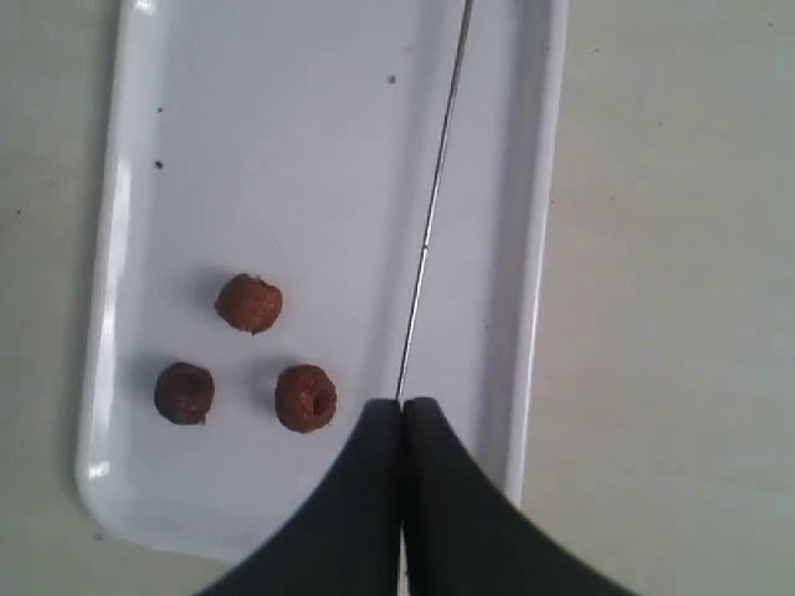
The white tray located at [296, 155] doesn't move. Which way, right or left, does the thin metal skewer located at [462, 36] need to travel in the image to reach it?
Answer: left
gripper goes 8 cm forward, fingertips past the white tray located at [296, 155]? Return a boolean.
Answer: false
Image-space vertical direction of the white tray located at [296, 155] relative to the thin metal skewer located at [462, 36]: up or down?
Answer: down
